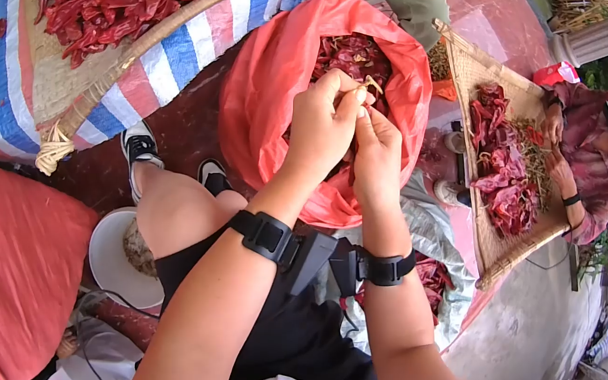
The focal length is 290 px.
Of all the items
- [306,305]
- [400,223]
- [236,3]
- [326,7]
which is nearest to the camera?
[400,223]

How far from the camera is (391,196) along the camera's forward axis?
291mm

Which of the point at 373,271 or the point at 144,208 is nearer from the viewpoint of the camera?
the point at 373,271

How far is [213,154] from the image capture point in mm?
907

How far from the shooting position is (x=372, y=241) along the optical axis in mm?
310

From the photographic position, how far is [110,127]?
1.555ft

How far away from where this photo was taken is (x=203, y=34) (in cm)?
46.6

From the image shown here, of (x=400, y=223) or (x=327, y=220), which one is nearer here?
(x=400, y=223)

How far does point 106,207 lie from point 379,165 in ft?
2.780

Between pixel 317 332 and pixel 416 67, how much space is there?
0.589 metres

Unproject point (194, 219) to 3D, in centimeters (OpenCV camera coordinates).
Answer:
(-11.3, 3.1, 28.2)

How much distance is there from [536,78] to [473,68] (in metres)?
1.470

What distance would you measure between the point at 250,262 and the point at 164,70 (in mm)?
397

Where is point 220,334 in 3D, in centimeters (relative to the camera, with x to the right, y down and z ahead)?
(-7.4, 12.8, 22.4)

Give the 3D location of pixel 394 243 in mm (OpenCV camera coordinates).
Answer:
(97, 58, 295)

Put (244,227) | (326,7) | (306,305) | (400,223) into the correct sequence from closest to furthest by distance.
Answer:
(244,227), (400,223), (306,305), (326,7)

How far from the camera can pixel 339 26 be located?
606 mm

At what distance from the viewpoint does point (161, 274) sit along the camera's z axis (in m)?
0.312

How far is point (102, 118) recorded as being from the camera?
44.1 cm

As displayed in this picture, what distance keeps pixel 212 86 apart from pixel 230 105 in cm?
36.1

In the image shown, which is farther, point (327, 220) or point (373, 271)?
point (327, 220)

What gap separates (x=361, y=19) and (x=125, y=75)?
524 mm

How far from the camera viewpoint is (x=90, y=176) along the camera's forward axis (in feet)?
2.451
